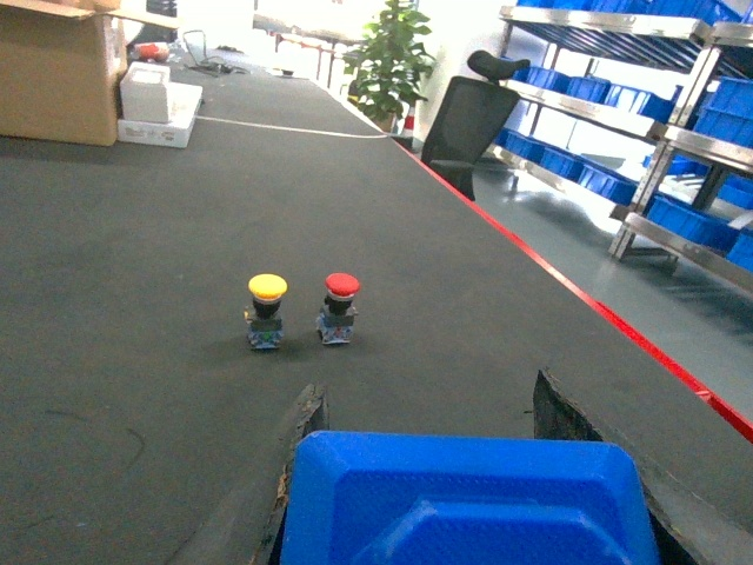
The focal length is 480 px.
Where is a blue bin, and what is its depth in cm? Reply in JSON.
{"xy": [382, 499], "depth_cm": 5.9}
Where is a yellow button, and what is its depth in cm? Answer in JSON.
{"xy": [267, 287], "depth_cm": 48.3}
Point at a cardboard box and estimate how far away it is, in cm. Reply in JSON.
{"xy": [77, 41], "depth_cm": 87.7}
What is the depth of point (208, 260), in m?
0.667
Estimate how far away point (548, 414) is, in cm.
8.3
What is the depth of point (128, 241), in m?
0.669
